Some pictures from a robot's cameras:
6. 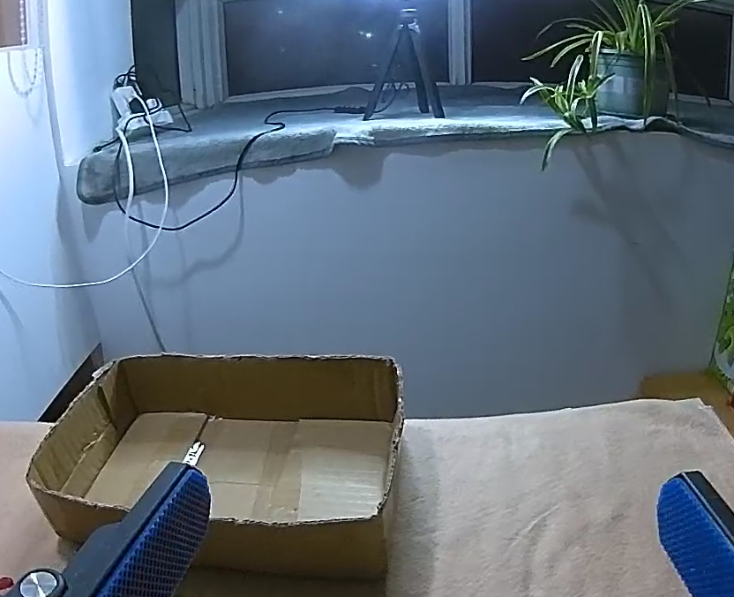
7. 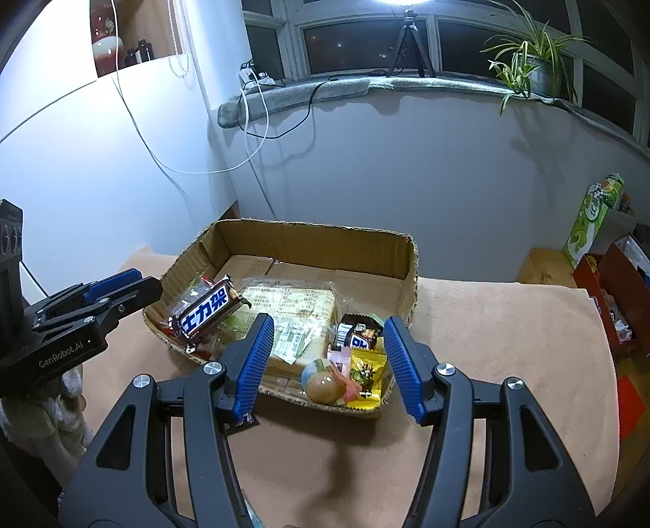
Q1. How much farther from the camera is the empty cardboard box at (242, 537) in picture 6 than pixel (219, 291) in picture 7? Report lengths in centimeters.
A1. 8.1 cm.

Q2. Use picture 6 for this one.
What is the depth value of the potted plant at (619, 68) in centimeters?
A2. 65.4 cm.

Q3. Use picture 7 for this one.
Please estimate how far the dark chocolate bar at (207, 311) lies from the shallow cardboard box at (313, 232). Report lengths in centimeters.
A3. 13.9 cm.

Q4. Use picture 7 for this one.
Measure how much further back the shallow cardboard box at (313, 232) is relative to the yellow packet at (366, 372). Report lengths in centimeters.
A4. 10.9 cm.

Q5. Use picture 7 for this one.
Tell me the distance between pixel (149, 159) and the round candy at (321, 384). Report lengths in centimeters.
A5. 58.4 cm.

